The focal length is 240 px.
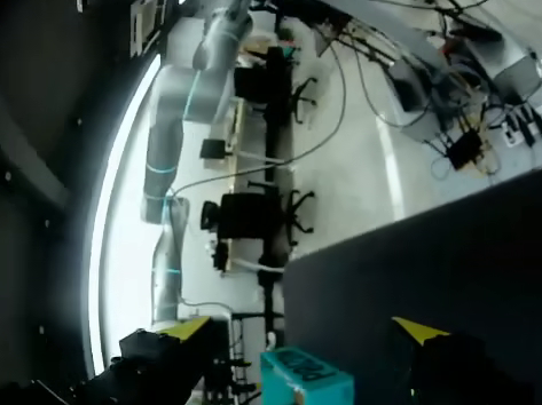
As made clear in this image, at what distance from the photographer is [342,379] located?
1.661 feet

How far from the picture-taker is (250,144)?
4.021 metres

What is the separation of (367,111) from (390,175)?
64.4 centimetres

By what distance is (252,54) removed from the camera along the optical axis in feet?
11.104

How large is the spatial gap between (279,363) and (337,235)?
4.805 feet

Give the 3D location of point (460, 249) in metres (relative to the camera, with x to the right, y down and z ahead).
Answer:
(0.327, 0.075, 0.321)

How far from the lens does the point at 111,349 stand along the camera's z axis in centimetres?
229.7

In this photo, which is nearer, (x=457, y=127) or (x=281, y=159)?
(x=457, y=127)

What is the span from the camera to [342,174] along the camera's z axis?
203.5 centimetres

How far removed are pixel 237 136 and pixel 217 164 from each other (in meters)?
0.685

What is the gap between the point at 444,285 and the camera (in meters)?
0.337

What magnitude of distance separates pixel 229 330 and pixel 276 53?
4.146 m

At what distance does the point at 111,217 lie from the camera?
292.6 cm

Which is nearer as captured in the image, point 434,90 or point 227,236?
point 434,90

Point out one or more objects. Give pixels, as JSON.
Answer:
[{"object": "teal shoebox", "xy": [304, 403]}]

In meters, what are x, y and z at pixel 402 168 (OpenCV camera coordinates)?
(0.823, -0.235, 1.365)

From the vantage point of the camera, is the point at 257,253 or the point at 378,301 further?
the point at 257,253

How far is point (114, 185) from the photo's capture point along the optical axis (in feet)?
10.087
